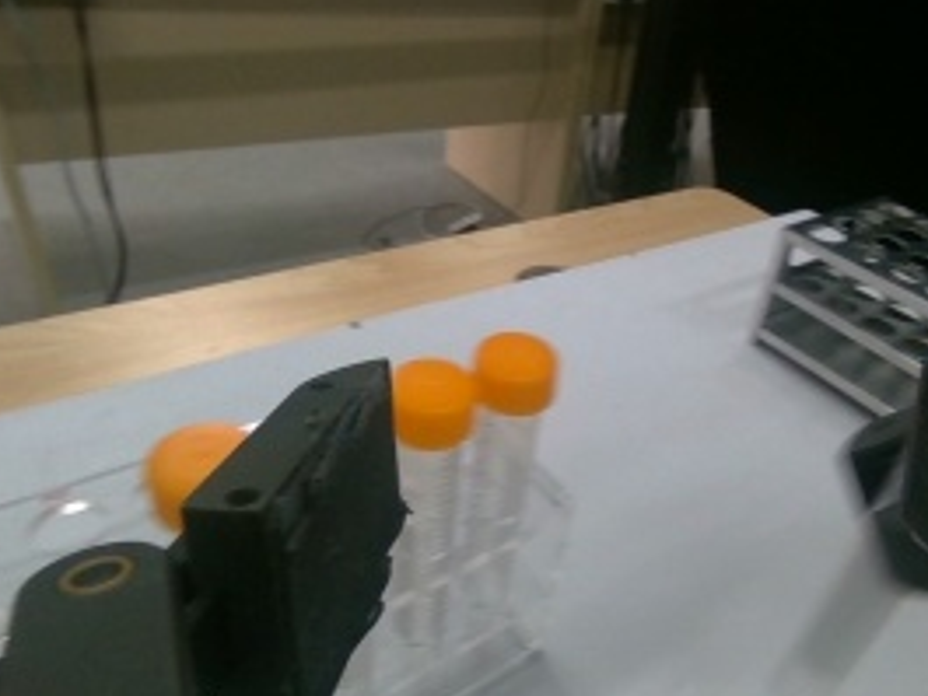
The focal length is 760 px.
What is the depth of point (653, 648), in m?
0.268
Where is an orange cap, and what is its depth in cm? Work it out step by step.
Location: (516, 354)
Opposite edges: (516, 334), (516, 414)
Size in the image = 414 − 334 = 80 px
True size ≈ 2.0 cm
Distance = focal length × true size ÷ size in the image = 760 × 2.0 ÷ 80 = 19.0 cm
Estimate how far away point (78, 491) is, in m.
0.197
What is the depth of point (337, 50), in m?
1.431
